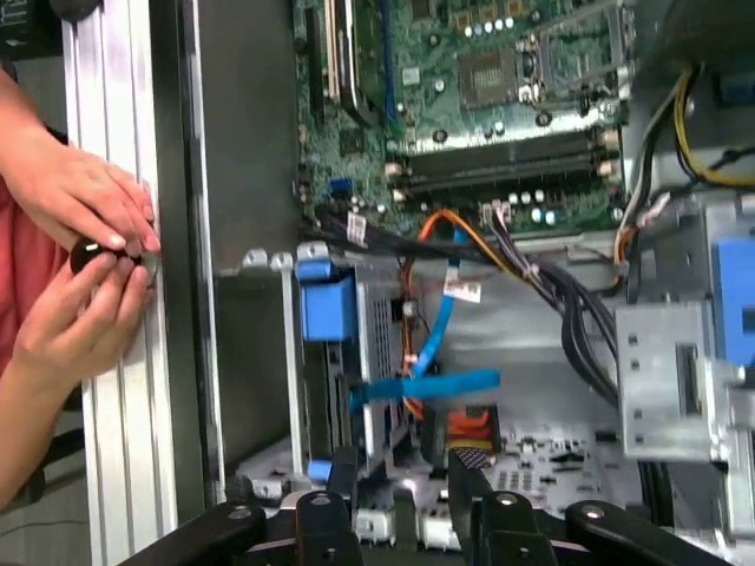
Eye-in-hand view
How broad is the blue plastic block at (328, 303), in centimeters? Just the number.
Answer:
2.8
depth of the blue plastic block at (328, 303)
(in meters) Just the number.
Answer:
0.236
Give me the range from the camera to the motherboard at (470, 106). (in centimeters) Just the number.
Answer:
34.9
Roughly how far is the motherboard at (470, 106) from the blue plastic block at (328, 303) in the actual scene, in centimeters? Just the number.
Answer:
20.6
